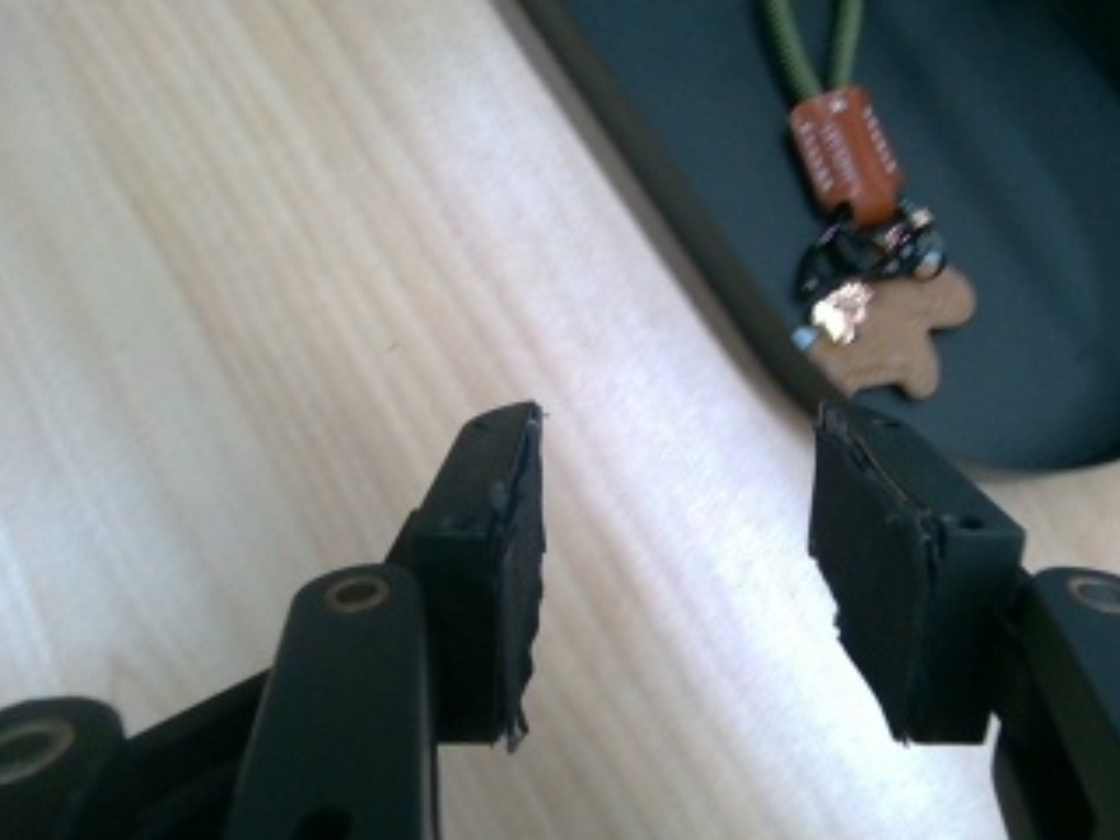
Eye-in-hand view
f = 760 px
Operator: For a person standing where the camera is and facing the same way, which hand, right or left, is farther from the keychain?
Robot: left
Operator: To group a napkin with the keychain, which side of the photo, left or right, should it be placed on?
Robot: right
